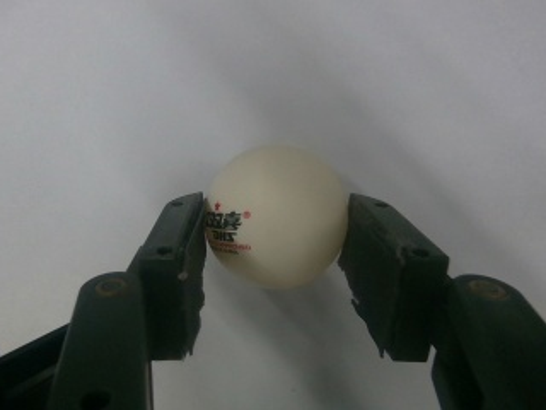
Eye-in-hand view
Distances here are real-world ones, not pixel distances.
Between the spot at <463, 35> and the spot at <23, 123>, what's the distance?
18.4 cm
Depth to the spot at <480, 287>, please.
7.1 cm
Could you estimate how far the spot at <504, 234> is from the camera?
15.1 cm
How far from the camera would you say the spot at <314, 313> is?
14.1 cm
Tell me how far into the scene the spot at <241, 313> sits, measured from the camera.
13.8 cm
